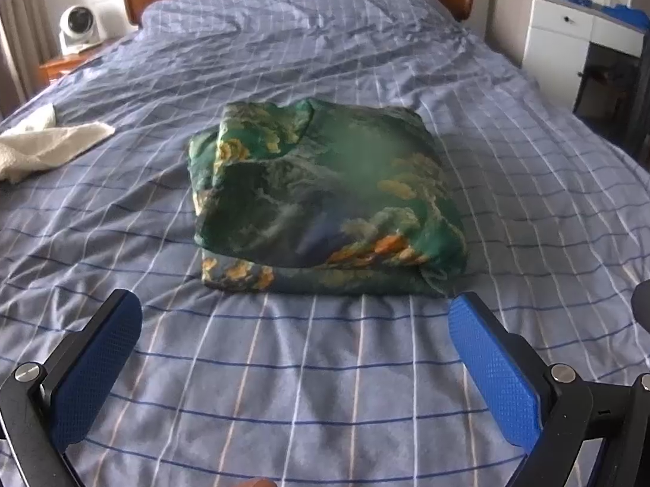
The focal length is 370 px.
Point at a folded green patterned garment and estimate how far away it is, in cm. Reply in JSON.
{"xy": [326, 201], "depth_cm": 30.6}
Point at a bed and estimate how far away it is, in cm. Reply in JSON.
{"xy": [355, 391], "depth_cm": 26.7}
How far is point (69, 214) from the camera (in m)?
0.453
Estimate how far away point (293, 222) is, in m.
0.292
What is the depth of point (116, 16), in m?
1.786
